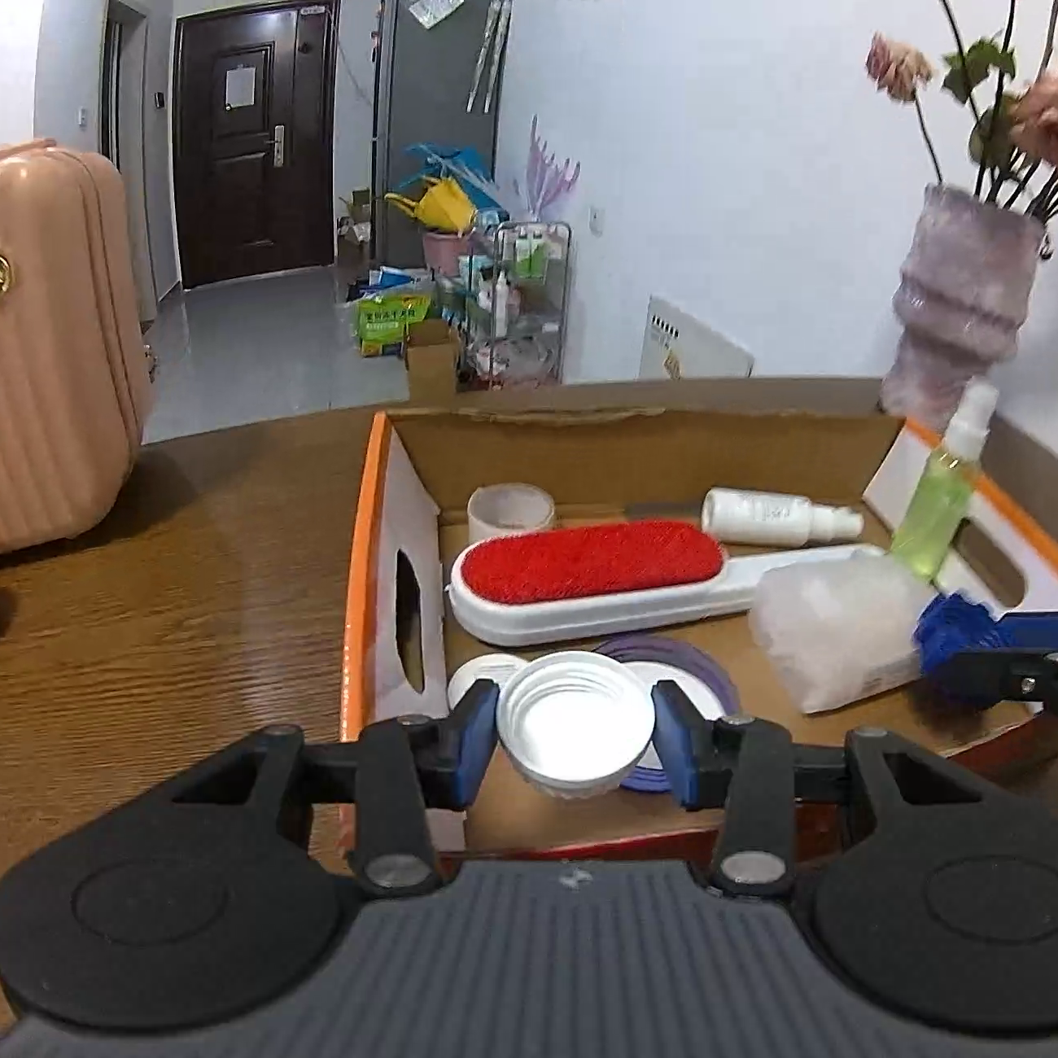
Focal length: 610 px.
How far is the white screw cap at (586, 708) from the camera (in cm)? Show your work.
Physical size ≈ 3.5 cm
Edges: (521, 773), (627, 668)
Size in the image = sqrt((627 - 521)^2 + (773 - 668)^2) = 149 px
Distance from the camera = focal length * physical size / size in the image = 610 * 3.5 / 149 = 14.3 cm
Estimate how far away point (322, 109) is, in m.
3.12
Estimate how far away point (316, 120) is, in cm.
315.5
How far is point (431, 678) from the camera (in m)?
0.22
